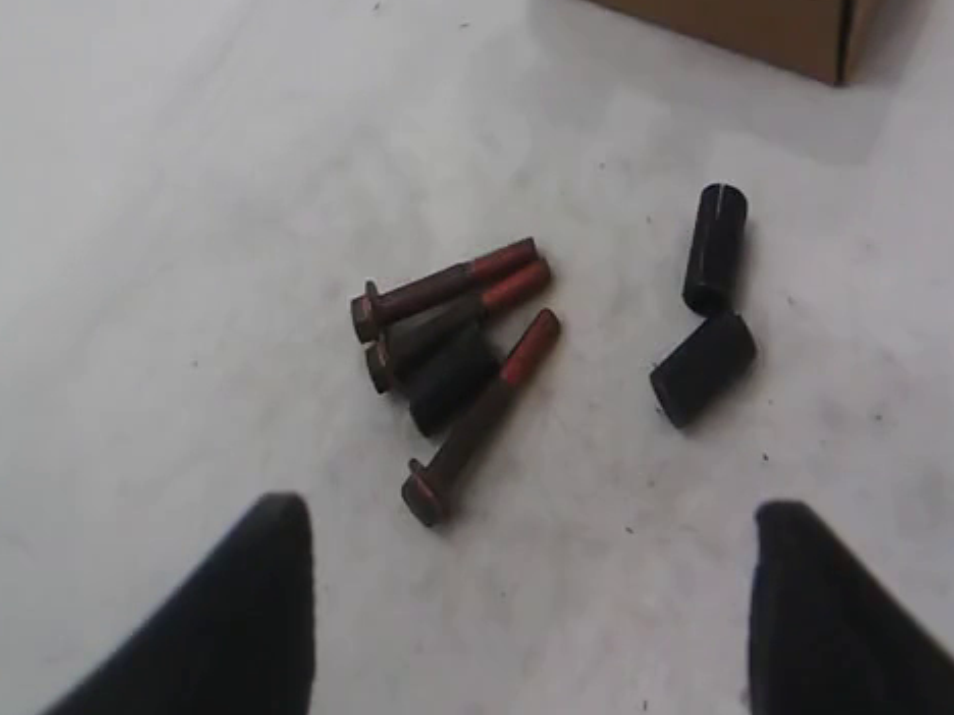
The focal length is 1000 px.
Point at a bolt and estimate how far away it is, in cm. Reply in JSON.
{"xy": [429, 491], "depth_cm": 29.8}
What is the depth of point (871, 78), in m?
0.352
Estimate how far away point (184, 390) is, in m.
0.358
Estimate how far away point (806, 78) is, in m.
0.361
